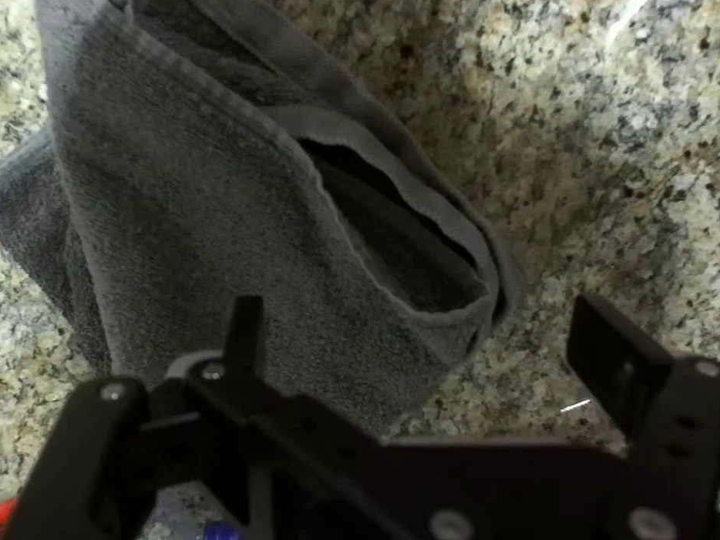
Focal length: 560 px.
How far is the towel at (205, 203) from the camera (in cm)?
24.2
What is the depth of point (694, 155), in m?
0.280
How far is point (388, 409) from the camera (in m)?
0.276
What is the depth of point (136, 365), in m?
0.257
